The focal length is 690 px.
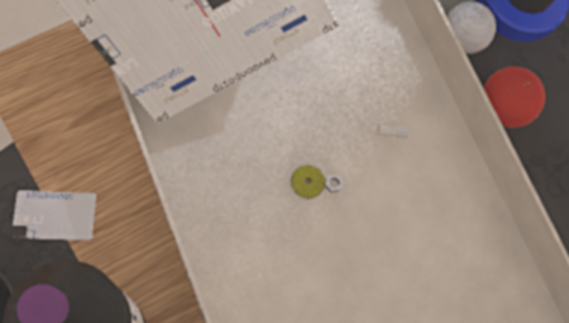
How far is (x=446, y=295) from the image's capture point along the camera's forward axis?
0.82 metres

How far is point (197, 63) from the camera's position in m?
0.74

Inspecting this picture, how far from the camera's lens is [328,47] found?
0.90 meters

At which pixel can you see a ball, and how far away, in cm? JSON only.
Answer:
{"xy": [472, 26], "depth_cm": 86.5}

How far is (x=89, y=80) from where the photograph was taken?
2.811 feet

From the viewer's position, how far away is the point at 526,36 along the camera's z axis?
0.92 meters

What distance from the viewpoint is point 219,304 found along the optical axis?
31.16 inches
